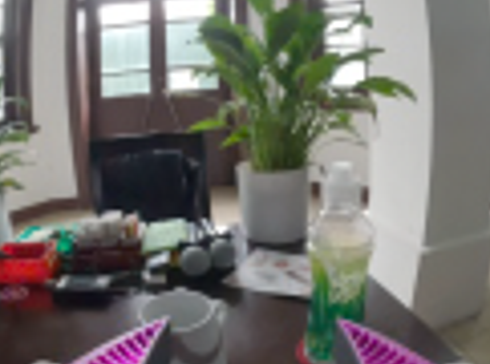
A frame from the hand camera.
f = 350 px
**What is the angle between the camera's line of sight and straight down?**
~77°

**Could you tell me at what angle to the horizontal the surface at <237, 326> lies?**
~0°

